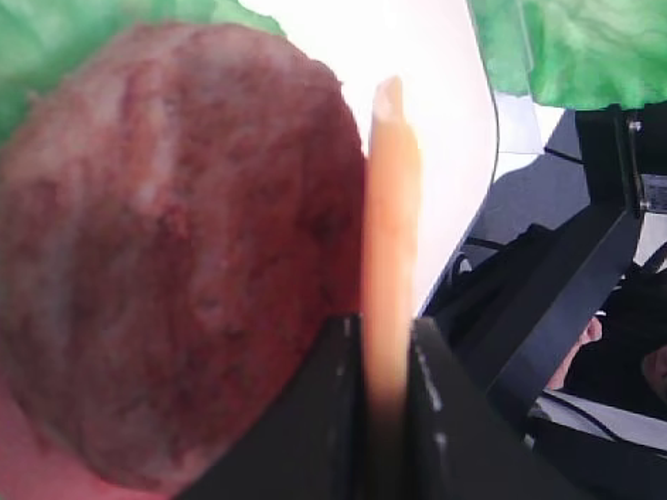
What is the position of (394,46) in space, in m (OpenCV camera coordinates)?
(0.021, -0.071, 0.235)

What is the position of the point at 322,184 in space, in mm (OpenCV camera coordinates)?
(-2, -14, 150)

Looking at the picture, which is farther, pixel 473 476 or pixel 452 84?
pixel 452 84

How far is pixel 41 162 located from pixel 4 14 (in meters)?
0.028

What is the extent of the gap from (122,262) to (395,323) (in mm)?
49

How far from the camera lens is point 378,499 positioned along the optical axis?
0.097 meters

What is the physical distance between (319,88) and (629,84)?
19.1 cm

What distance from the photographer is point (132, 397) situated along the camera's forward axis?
12.2cm

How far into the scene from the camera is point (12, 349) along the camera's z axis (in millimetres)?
110

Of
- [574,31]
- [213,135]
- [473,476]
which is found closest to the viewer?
[473,476]

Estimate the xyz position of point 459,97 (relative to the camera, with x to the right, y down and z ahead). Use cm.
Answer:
(4.7, -5.7, 25.1)

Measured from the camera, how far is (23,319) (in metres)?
0.107

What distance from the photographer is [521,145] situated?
0.304 meters

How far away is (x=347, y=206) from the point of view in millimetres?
159

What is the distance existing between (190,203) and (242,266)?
0.019 m

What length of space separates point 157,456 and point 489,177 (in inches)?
6.78

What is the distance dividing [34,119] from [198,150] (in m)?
0.026

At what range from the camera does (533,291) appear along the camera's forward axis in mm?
480

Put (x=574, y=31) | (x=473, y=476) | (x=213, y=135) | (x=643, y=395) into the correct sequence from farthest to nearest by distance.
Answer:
(x=643, y=395) → (x=574, y=31) → (x=213, y=135) → (x=473, y=476)

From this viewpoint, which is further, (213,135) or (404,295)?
(213,135)

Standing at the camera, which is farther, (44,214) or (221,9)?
(221,9)

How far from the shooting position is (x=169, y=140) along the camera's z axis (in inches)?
4.60

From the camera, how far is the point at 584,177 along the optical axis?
0.487 metres
